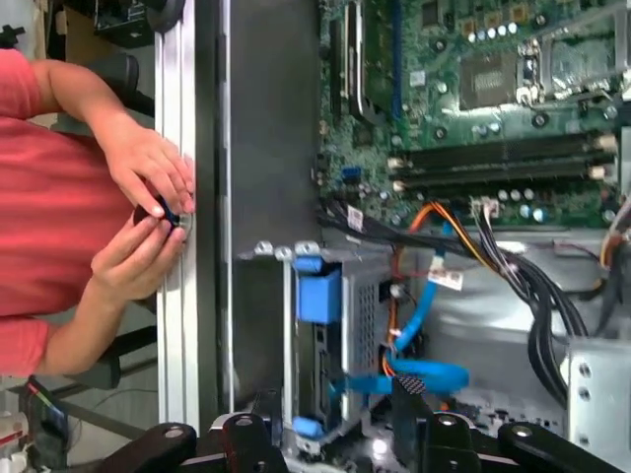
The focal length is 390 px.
Question: What's the range from the camera to point (370, 97) (inches)? Tell me briefly.
Answer: Maybe 12.0 inches.

Question: What depth does the camera see point (260, 115) at (inches)? Answer in a sentence.
Answer: It's 12.0 inches away.

Question: Can you estimate how far point (198, 67) is from point (427, 127) (inches)? Answer in a sentence.
Answer: They're about 7.6 inches apart.

Question: Farther one, point (134, 169) or point (299, 47)? Answer in a sentence.
Answer: I think point (134, 169).

Question: Can you tell if point (32, 94) is more than 50 inches away from the camera? Answer yes or no.
Answer: No.

